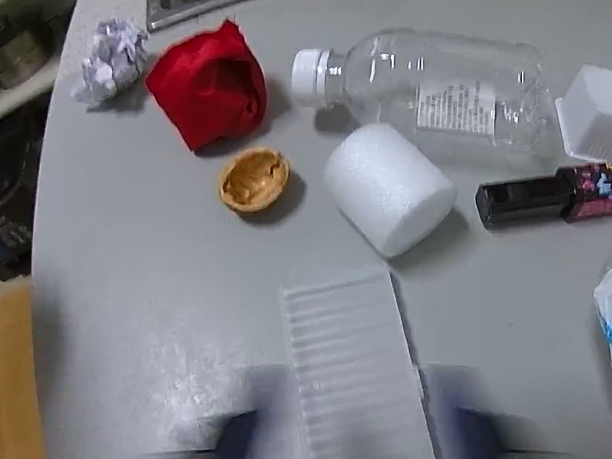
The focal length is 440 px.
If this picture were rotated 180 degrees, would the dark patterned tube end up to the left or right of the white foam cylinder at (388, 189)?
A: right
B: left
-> B
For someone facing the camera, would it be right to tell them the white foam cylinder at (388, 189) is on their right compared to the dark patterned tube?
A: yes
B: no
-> A
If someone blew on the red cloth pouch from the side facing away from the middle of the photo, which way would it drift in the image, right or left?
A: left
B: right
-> B
